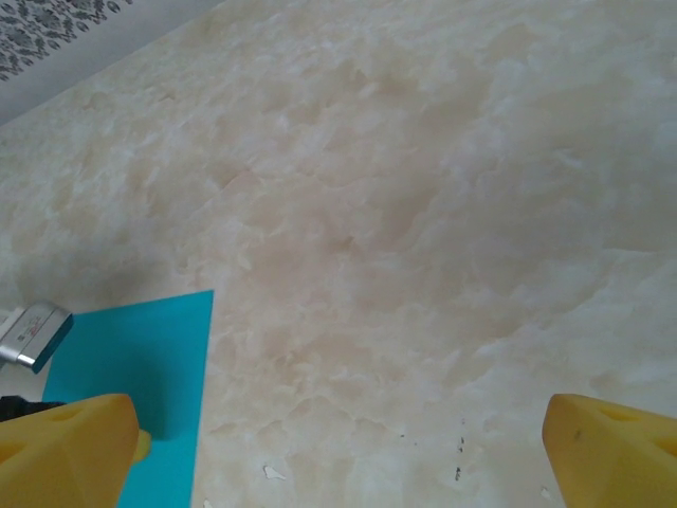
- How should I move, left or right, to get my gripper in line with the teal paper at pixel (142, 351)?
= left
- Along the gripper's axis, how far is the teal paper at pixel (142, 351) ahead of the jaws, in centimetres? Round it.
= 21
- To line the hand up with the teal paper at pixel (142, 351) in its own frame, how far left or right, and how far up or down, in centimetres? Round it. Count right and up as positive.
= (-16, -15)
